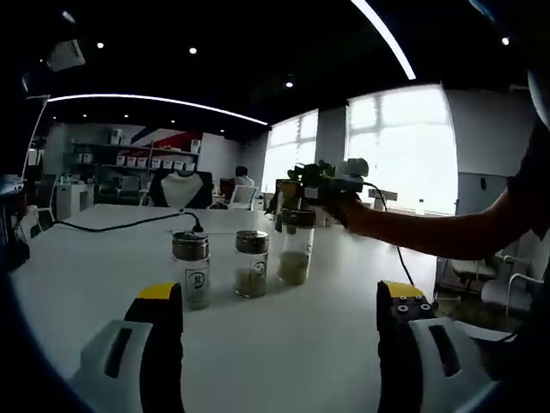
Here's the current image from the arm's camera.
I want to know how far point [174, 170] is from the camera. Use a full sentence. The picture puts point [174, 170] at a depth of 111 centimeters.
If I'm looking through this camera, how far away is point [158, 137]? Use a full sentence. The camera is separated from point [158, 137] by 400 centimeters.
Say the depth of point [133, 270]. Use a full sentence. Along the camera's viewing axis, point [133, 270] is 21 centimeters out.
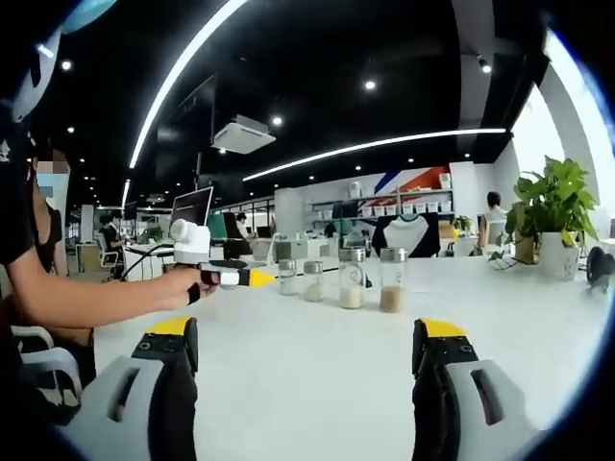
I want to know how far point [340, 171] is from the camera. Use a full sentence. The picture puts point [340, 171] at a depth of 567 centimeters.
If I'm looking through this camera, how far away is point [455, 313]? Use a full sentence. The camera is separated from point [455, 313] by 27 centimeters.
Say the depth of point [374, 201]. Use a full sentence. Along the camera's viewing axis, point [374, 201] is 514 centimeters out.
